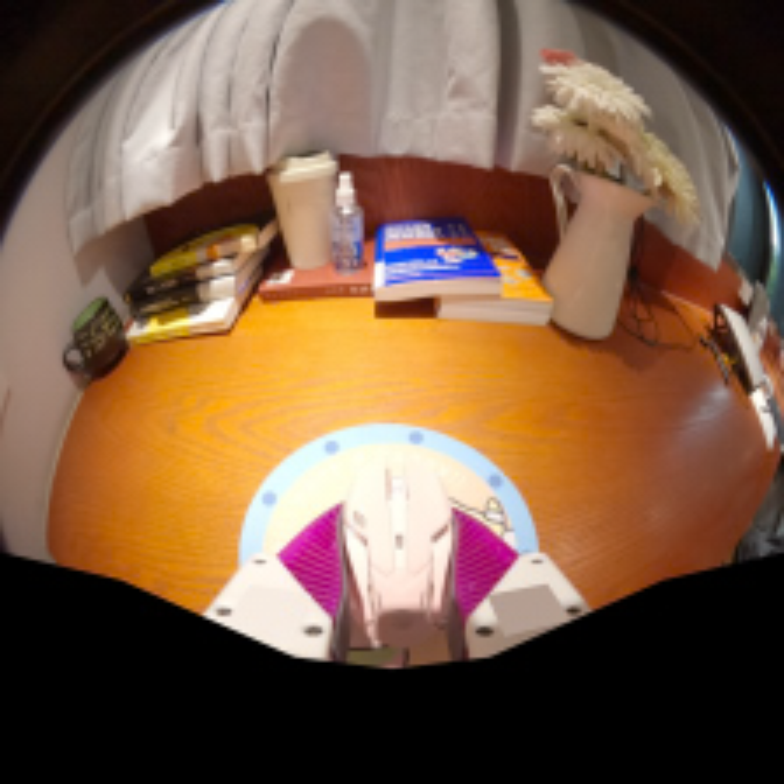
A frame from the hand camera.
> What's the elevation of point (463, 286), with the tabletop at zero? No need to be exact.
It's 49 mm up.
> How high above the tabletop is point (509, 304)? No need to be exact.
It's 28 mm up.
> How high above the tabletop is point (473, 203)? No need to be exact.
It's 91 mm up.
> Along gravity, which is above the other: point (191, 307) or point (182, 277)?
Point (182, 277) is higher.
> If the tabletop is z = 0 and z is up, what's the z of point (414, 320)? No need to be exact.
It's 0 mm up.
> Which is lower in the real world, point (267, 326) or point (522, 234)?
Point (267, 326) is lower.
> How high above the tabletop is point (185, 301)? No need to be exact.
Its height is 37 mm.
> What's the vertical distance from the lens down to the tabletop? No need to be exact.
It's 219 mm up.
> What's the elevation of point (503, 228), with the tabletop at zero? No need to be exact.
It's 52 mm up.
